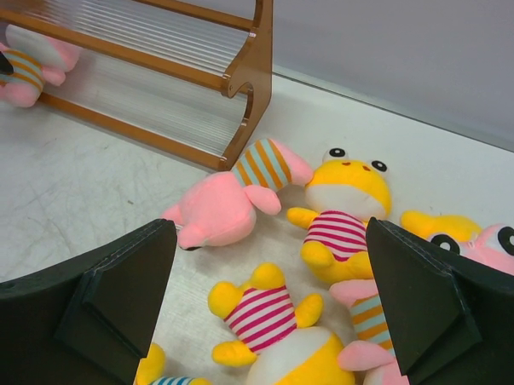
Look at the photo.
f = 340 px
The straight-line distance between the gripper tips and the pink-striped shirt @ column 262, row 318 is 0.259 m.
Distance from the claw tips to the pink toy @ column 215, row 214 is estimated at 0.280 m.
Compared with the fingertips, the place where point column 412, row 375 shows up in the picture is lower.
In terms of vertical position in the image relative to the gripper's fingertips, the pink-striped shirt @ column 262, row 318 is further down.
